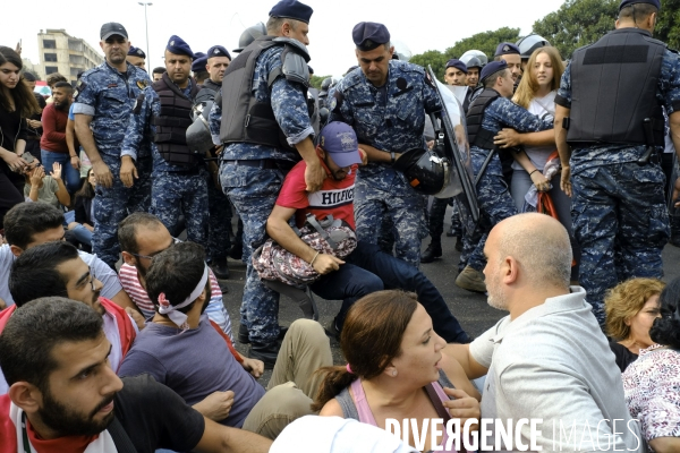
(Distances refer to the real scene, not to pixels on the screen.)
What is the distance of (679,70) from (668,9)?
19.3 m

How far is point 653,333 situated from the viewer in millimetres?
2166

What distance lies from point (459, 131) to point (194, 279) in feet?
8.80

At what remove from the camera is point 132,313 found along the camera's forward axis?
2996 millimetres

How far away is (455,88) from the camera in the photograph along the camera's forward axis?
712cm

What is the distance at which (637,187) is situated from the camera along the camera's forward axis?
388cm

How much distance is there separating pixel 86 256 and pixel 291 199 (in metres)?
1.11

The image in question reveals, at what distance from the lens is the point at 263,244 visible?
377 centimetres

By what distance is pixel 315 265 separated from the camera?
348 centimetres

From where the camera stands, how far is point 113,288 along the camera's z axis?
313 centimetres

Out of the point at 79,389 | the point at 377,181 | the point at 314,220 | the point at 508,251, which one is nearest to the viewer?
the point at 79,389

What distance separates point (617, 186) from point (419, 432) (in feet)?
8.78

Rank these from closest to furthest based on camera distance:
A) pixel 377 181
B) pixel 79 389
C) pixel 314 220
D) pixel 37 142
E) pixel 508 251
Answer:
1. pixel 79 389
2. pixel 508 251
3. pixel 314 220
4. pixel 377 181
5. pixel 37 142

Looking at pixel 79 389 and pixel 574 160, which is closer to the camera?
pixel 79 389

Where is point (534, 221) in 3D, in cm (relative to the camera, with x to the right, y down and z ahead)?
(59, -2, 194)

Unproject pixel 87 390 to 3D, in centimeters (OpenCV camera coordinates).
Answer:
(-64, 42, 162)

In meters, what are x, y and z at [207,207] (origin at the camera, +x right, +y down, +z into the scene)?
(-1.13, -0.16, 5.46)

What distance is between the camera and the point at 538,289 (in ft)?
6.13

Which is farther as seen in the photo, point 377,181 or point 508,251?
point 377,181

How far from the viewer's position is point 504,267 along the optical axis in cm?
192

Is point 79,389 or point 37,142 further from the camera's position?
point 37,142

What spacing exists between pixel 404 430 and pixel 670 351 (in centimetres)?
94

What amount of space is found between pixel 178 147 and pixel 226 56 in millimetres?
1650
